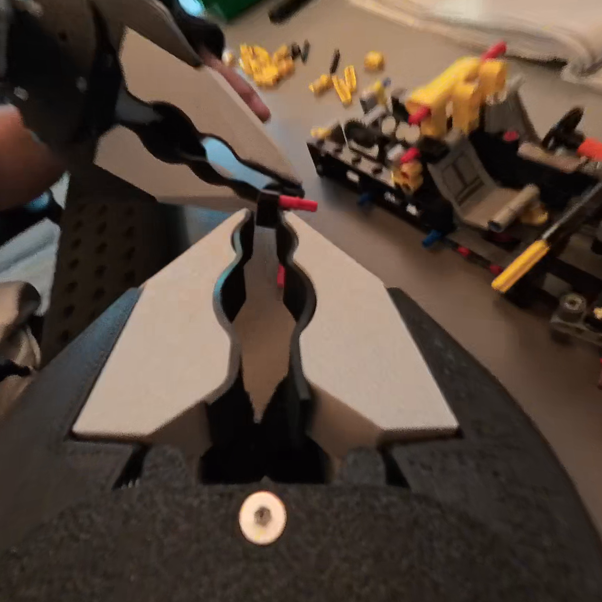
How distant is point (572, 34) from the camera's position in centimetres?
21.0

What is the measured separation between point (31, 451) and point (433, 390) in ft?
0.227

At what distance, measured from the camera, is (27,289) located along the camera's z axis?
0.336 meters

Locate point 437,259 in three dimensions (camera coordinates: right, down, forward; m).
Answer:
(0.067, -0.023, 0.195)

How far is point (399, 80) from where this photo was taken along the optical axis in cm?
27.3

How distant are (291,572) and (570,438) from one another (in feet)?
0.448

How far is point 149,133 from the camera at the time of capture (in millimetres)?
174

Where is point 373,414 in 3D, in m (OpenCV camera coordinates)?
(0.012, 0.019, 0.070)

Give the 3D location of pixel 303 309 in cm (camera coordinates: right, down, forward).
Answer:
(0.0, 0.1, 10.4)

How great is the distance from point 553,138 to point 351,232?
0.330ft

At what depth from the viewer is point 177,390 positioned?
0.234 ft

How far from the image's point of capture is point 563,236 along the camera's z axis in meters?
0.139

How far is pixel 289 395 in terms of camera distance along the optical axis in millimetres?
183

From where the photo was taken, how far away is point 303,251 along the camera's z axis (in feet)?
0.355

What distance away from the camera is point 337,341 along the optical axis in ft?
0.273
